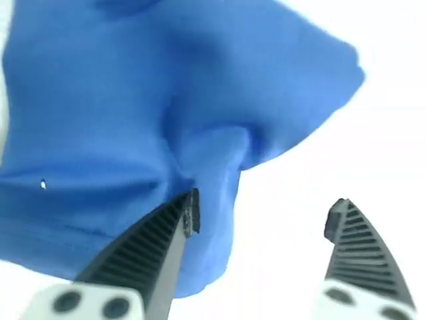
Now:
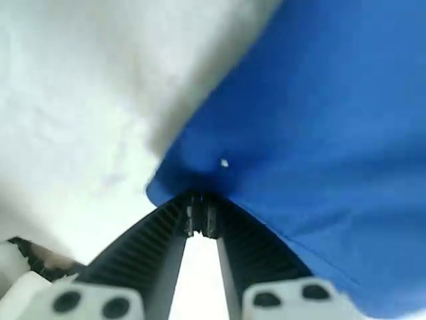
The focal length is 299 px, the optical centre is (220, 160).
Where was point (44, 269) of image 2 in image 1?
out of view
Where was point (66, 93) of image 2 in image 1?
out of view
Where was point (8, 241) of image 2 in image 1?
out of view
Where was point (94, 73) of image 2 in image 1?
out of view
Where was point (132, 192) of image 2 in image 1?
out of view
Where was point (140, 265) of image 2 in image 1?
on the gripper
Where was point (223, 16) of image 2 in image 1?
out of view
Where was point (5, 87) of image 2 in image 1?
out of view
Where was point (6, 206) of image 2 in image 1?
out of view
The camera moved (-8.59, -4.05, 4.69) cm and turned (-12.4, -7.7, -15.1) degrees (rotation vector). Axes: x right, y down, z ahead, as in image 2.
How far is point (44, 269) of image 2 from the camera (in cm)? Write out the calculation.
In image 1: out of view, so can't triangulate
Depth by eye ≈ 22.4 cm
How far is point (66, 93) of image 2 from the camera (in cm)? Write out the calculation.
In image 1: out of view, so can't triangulate
Depth by eye ≈ 13.2 cm
